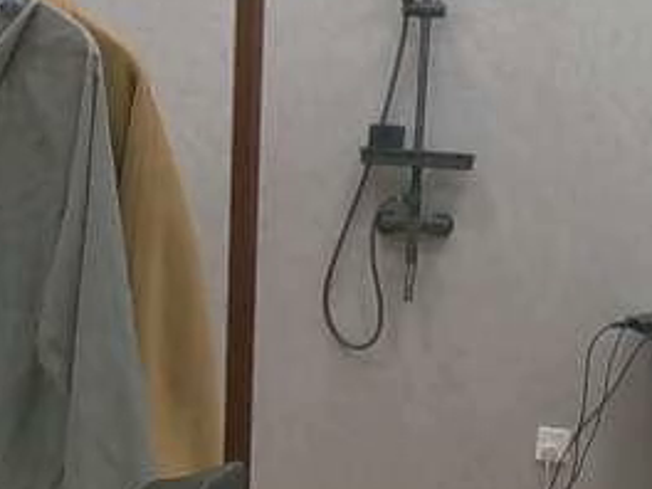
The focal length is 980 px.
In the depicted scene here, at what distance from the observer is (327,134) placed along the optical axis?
2.491 m

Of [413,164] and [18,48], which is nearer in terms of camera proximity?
[18,48]

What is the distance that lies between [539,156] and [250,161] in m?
0.994

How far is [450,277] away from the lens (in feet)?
8.143

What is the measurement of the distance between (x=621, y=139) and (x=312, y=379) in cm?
100.4

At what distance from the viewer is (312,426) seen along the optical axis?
255.9 cm

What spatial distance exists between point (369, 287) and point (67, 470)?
5.226 ft

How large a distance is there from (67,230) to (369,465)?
172.3 cm

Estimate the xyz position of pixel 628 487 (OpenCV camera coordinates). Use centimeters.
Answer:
(78.3, 63.2, 243.9)

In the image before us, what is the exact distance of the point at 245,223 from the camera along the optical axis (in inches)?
64.28

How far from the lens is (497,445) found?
98.57 inches

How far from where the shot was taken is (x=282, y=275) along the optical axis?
253.4 centimetres

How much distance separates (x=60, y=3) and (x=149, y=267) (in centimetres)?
29.5

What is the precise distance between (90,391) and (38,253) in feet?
0.526

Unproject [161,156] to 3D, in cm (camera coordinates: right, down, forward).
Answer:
(-17.1, -9.2, 105.1)

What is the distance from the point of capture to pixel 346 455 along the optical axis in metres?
2.554

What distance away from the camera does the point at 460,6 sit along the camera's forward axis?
7.951 feet

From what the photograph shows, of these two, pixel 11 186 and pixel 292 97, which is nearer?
pixel 11 186

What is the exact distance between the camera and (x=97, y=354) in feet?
3.186

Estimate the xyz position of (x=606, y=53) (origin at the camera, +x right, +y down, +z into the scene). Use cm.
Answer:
(70.4, -47.9, 238.7)
